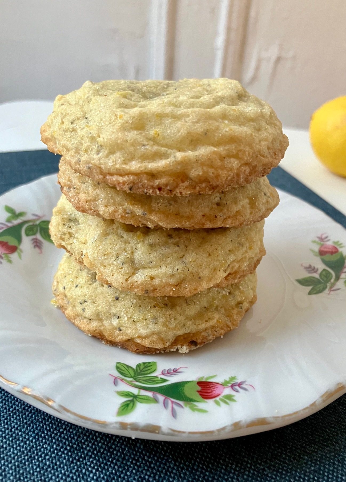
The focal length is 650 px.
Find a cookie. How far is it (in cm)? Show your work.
Location: (166, 134)
Edge pixels: (41, 128), (288, 142)
Apparent span = √((288 − 41)² + (142 − 128)²) = 247 px
Actual span ≈ 7.4 cm
Depth = focal length × actual span ÷ apparent span = 650 × 7.4 ÷ 247 = 19.5 cm
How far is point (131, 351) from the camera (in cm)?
21.6
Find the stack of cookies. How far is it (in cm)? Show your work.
Location: (160, 208)
Edge pixels: (143, 352), (176, 82)
Apparent span = √((176 − 143)² + (352 − 82)²) = 272 px
Actual span ≈ 8.7 cm
Depth = focal length × actual span ÷ apparent span = 650 × 8.7 ÷ 272 = 20.8 cm
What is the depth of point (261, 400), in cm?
19.1
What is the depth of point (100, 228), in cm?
21.6
